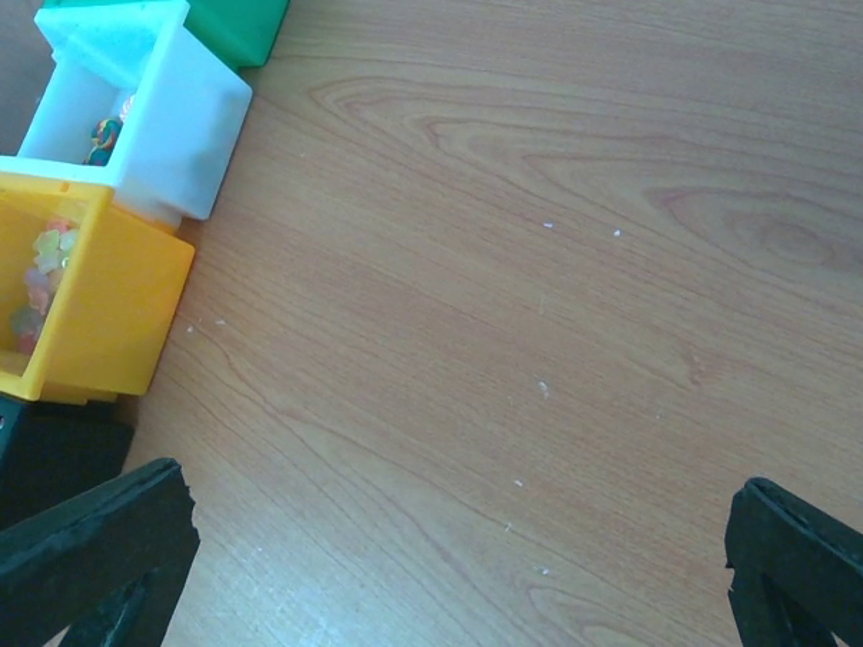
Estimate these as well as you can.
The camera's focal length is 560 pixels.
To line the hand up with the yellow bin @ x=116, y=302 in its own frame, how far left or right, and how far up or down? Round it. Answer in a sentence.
It's 20 cm to the left and 7 cm down in the gripper's frame.
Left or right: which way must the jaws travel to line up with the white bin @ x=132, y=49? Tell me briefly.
Left, as far as I can tell.
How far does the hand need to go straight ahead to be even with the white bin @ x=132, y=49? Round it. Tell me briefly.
Something like 35 cm.
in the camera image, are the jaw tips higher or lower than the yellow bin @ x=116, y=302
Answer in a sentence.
In the camera image, the jaw tips appear lower than the yellow bin @ x=116, y=302.
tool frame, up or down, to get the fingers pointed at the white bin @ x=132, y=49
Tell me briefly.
Shift up.
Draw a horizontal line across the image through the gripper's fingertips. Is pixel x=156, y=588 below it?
Yes.
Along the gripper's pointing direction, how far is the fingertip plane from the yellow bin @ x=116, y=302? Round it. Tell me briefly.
22 cm forward.
